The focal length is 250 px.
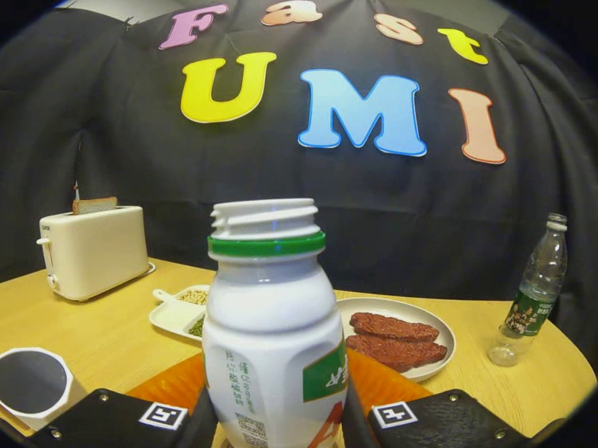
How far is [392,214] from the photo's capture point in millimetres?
570

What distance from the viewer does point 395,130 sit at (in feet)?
1.807

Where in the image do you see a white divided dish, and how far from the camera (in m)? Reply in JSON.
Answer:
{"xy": [179, 312], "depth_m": 0.288}

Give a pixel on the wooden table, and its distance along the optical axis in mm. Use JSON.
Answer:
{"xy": [105, 332], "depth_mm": 222}

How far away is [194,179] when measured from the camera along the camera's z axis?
2.099 ft

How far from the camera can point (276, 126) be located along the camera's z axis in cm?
59.4

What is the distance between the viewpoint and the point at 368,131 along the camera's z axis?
56.2cm

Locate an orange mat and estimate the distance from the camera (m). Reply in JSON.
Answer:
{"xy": [168, 386], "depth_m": 0.074}

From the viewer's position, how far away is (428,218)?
557 millimetres

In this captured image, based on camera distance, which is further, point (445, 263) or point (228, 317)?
point (445, 263)

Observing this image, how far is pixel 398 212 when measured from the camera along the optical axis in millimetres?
567

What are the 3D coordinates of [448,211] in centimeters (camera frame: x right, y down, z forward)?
(36.6, -4.3, 54.6)

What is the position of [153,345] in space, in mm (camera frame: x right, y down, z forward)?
(-165, 154, 221)

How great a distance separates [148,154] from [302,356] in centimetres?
80.6

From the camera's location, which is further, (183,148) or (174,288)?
(183,148)

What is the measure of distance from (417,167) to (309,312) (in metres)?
0.588

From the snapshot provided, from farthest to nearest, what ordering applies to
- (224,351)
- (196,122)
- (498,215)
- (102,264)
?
(196,122) → (498,215) → (102,264) → (224,351)

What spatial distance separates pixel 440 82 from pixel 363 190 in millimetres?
448

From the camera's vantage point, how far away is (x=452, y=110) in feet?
1.702

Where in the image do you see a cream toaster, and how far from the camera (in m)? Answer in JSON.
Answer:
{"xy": [94, 253], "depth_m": 0.325}

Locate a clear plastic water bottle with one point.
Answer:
(530,301)

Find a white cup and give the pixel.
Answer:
[29, 384]

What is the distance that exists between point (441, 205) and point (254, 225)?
0.599 metres
